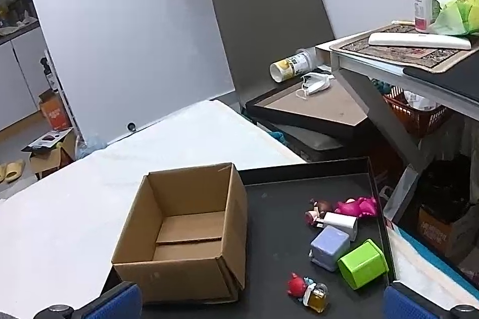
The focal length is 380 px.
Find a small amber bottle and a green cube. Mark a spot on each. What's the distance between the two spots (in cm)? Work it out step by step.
Small amber bottle: at (318, 300), depth: about 46.6 cm
Green cube: at (363, 264), depth: about 46.5 cm
Gap in the image plane: about 7.4 cm
Depth gap = 46.6 - 46.5 = 0.1 cm
Straight-line distance = sqrt(gap in the image plane^2 + depth gap^2) = sqrt(7.4^2 + 0.1^2) = 7.4 cm
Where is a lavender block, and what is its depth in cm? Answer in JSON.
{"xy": [330, 248], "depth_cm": 50.2}
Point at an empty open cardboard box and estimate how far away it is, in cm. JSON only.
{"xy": [187, 235], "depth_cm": 61.9}
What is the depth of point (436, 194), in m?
0.884
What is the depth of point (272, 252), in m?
0.570
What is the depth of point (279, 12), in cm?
112.0
